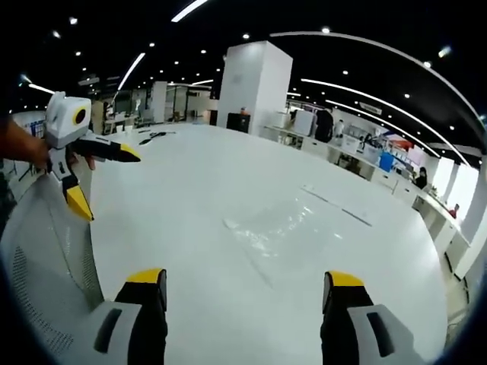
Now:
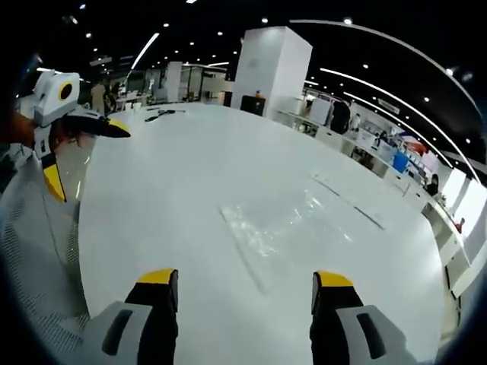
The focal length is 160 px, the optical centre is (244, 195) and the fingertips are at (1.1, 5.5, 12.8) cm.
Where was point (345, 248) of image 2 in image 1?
[338, 245]
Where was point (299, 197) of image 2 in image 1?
[291, 205]
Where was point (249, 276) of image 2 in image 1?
[257, 274]
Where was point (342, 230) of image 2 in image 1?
[335, 231]
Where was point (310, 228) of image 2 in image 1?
[305, 231]
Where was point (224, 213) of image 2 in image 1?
[227, 224]
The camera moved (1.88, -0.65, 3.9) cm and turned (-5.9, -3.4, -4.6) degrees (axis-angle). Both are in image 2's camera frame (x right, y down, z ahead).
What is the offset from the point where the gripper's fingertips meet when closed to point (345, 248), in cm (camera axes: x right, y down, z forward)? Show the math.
Match in image 1: (338, 245)
Lens distortion: large, but it has little effect on this depth
Without the rotation = (338, 245) rotated by (5.9, 3.4, 4.6) degrees = (344, 237)
Shift in y = 237 - 248 = -11 px
Pixels from centre = 237 - 195 = 42 px
Depth = (focal length * move down - pixels from centre * move ahead) / shift = (160 * (-0.65) - 42 * 3.9) / (-11) = (-104 - 163.8) / (-11) = -267.8 / (-11) = 24.3 cm
Right of the camera ≈ 18.7 cm
Down from the camera ≈ 9.9 cm
From the fingertips = (right, down, depth) - fingertips = (18.7, 9.9, 24.3) - (1.1, 5.5, 12.8) = (17.6, 4.4, 11.5) cm
If I closed now, would that point be between the fingertips? no
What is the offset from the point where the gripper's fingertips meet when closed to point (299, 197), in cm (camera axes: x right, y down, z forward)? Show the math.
Match in image 1: (291, 205)
Lens distortion: small
Without the rotation = (291, 205) rotated by (5.9, 3.4, 4.6) degrees = (301, 193)
Shift in y = 193 - 197 = -4 px, too small to triangulate
Estimated depth ≈ 35.5 cm
Right of the camera ≈ 12.7 cm
Down from the camera ≈ 0.5 cm
From the fingertips = (right, down, depth) - fingertips = (12.7, 0.5, 35.5) - (1.1, 5.5, 12.8) = (11.6, -5.0, 22.7) cm
If I closed now, would that point be between the fingertips? no
